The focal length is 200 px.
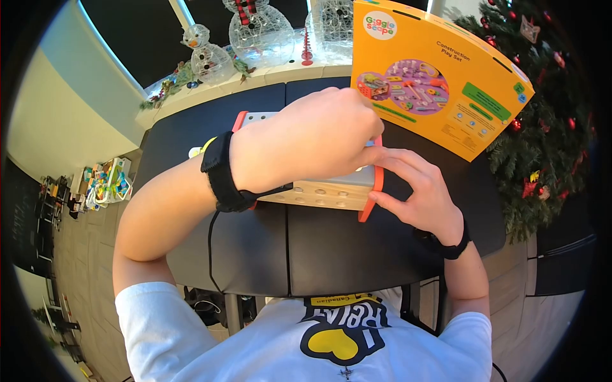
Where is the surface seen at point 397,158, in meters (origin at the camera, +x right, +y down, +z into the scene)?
(0.121, -0.036, 0.230)

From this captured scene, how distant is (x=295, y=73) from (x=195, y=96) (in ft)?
2.633

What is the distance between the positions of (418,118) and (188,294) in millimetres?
1097

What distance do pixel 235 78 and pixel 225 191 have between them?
54.62 inches

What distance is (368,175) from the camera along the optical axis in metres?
0.263

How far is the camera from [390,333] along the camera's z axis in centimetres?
22.2

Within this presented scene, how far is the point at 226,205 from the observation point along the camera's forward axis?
15.1cm

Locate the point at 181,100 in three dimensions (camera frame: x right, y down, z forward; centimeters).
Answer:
(-103.1, -72.9, 130.9)

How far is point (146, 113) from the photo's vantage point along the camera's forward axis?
1.367 metres

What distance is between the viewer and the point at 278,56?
3.662 ft

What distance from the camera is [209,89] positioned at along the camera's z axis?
4.008 ft

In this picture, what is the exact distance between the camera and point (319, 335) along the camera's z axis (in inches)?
9.07

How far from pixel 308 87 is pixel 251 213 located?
468 millimetres

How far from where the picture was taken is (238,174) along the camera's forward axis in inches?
5.56

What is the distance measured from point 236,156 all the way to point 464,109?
45.9cm

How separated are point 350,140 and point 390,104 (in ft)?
1.204

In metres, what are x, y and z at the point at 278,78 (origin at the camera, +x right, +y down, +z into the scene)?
(-0.175, -0.775, 1.244)

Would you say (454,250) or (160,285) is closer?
(160,285)

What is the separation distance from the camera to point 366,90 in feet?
1.392
